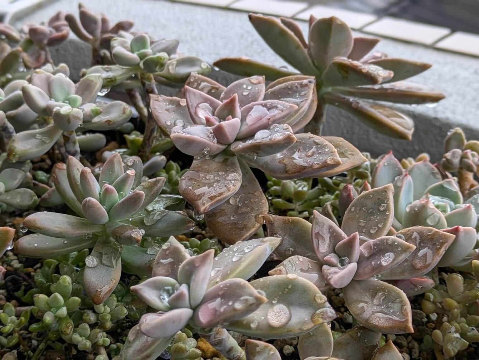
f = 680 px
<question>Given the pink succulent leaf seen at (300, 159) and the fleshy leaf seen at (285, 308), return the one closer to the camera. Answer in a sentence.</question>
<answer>From the camera's viewpoint, the closer of the pink succulent leaf seen at (300, 159) and the fleshy leaf seen at (285, 308) is the fleshy leaf.</answer>
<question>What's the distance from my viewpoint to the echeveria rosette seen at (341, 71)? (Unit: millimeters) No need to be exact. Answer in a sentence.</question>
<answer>The range from the camera to the echeveria rosette seen at (341, 71) is 292 millimeters.</answer>
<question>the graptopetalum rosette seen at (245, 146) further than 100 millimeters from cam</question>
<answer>yep</answer>
